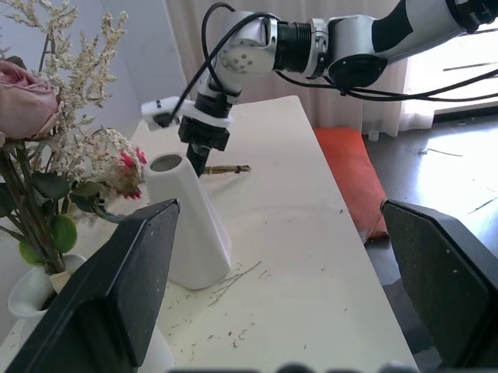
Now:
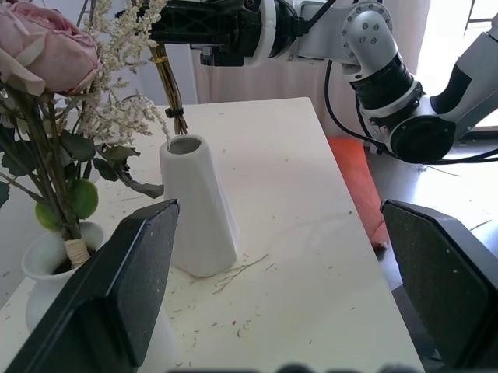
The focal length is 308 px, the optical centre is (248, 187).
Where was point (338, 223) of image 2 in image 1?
[330, 223]
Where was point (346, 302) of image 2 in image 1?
[339, 304]
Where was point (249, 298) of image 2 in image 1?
[244, 308]
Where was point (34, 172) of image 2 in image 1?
[13, 212]
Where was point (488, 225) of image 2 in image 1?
[493, 204]
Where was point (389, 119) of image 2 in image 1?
moved
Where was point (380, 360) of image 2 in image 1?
[377, 361]
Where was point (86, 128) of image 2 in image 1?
[58, 166]
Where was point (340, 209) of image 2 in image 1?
[331, 208]
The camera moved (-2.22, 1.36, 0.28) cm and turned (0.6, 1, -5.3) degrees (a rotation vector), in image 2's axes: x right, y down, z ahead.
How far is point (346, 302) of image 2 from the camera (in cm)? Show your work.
Match in image 1: (339, 304)
Lens distortion: small
Corrected for the turn = (339, 304) rotated by (-0.6, -1, 5.3) degrees = (322, 315)
Disparity in x = 322 − 346 = -24 px
Pixels from centre = 322 − 248 = 74 px
Depth = (focal length × move right − pixels from centre × move ahead) / disparity = (308 × (-2.22) − 74 × 0.28) / (-24) = (-683.76 − 20.72) / (-24) = -704.48 / (-24) = 29.4 cm
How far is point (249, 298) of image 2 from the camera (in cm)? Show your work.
Match in image 1: (244, 308)
Lens distortion: small
Corrected for the turn = (244, 308) rotated by (-0.6, -1, 5.3) degrees = (227, 311)
Disparity in x = 227 − 249 = -22 px
Pixels from centre = 227 − 248 = -21 px
Depth = (focal length × move right − pixels from centre × move ahead) / disparity = (308 × (-2.22) − (-21) × 0.28) / (-22) = (-683.76 − (-5.88)) / (-22) = -677.88 / (-22) = 30.8 cm
